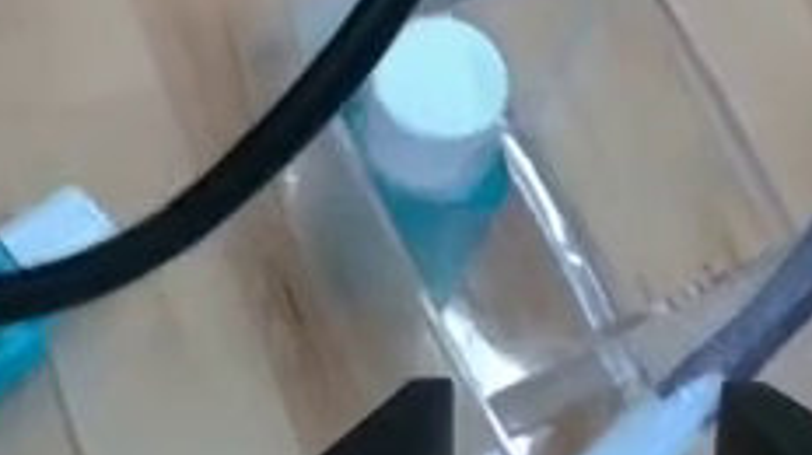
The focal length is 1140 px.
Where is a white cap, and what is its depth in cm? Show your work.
Position in the image: (435, 99)
Edge pixels: (418, 189), (452, 18)
Size in pixels = √((452 - 418)² + (189 - 18)²) = 174 px
Physical size ≈ 3.5 cm
Depth = focal length · physical size / size in pixels = 1140 · 3.5 / 174 = 22.9 cm
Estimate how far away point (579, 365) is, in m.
0.270
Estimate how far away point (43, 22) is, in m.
0.275
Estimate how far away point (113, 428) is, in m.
0.245
